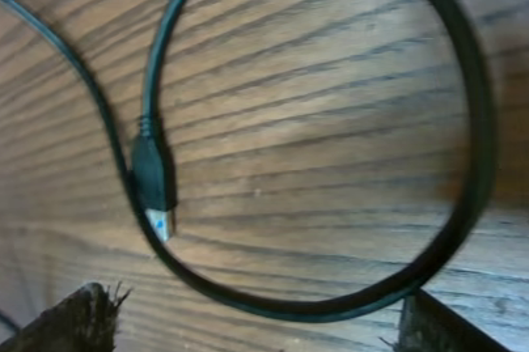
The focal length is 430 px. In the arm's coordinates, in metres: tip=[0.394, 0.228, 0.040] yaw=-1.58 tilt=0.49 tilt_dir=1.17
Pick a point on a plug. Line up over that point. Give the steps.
Plug: pixel (153, 166)
Going straight down, the gripper lands at: (329, 227)
Error right in the picture ~ -0.069 m
Error up in the picture ~ 0.012 m
Picture right, in the arm's axes = (cos(yaw), sin(yaw)) = (cos(-1.58), sin(-1.58)) = (-0.009, -1.000)
Picture up, in the arm's axes = (-sin(yaw), cos(yaw)) = (1.000, -0.009)
Move = error right * picture right + error up * picture up = -0.069 * (-0.009, -1.000) + 0.012 * (1.000, -0.009) = (0.013, 0.069) m
New position = tip + move = (0.394, 0.228) + (0.013, 0.069) = (0.407, 0.297) m
Length of the move = sqrt(0.013**2 + 0.069**2) = 0.070 m
Lined up already (within 0.02 m)? 0.070 >= 0.02, so no
